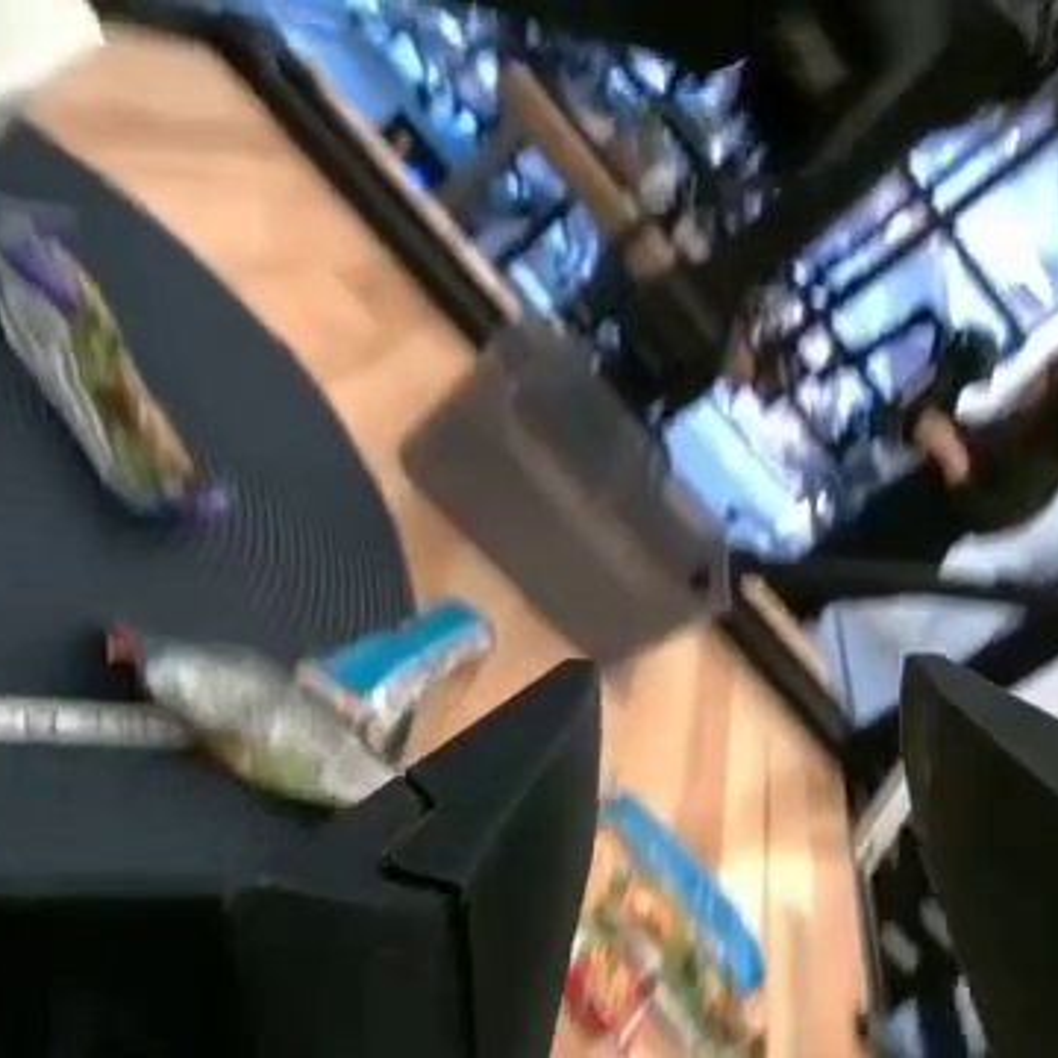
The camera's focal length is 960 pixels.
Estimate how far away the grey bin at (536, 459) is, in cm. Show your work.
True size ≈ 18.4 cm
Edge pixels: (466, 379), (700, 619)
Apparent size = √((700 - 466)² + (619 - 379)²) = 335 px
Depth = focal length · true size / apparent size = 960 · 18.4 / 335 = 52.7 cm
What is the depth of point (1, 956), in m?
0.035
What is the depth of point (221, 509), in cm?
35.0
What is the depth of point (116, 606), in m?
0.298
